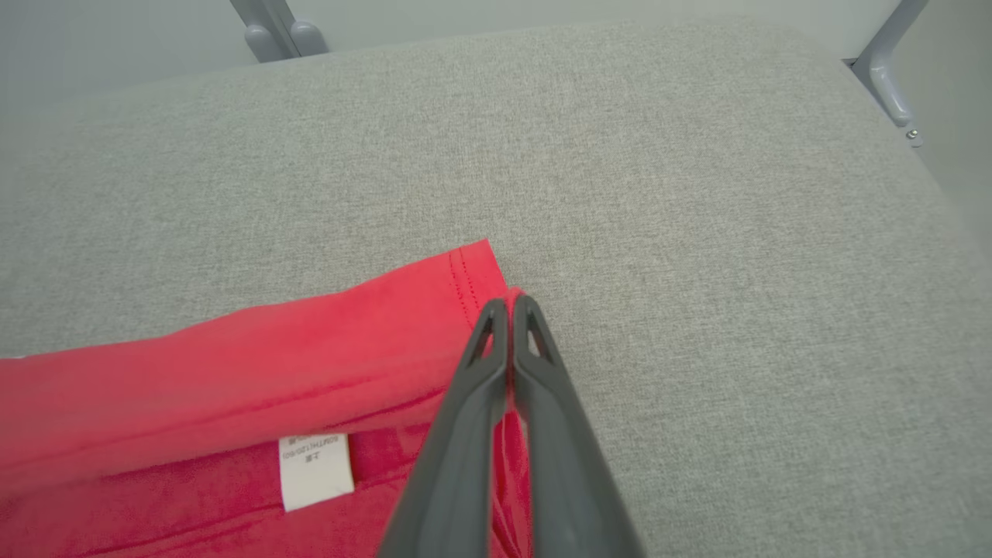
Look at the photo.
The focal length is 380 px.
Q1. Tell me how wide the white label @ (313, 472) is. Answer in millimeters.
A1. 28 millimeters

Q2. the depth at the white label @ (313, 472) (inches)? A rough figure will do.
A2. 6 inches

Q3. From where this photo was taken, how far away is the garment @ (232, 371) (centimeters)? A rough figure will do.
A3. 16 centimeters

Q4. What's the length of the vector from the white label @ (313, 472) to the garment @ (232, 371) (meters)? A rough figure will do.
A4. 0.06 meters

